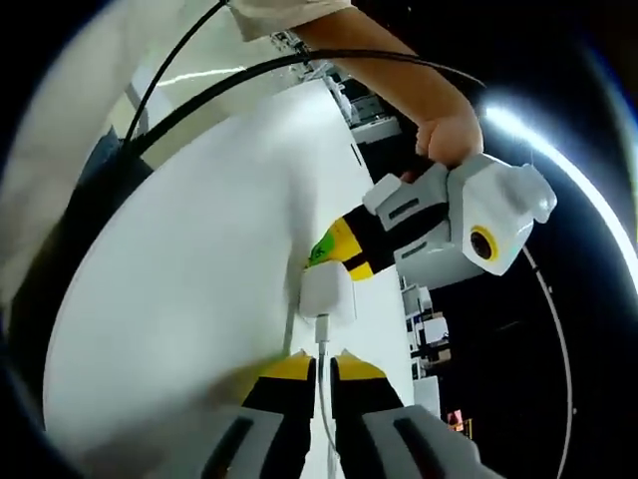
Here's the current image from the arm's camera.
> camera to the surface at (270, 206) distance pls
Its depth is about 15.8 centimeters.
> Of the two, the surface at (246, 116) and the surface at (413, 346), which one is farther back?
I'd go with the surface at (413, 346).
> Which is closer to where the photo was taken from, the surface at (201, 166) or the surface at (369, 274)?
The nearer one is the surface at (201, 166).
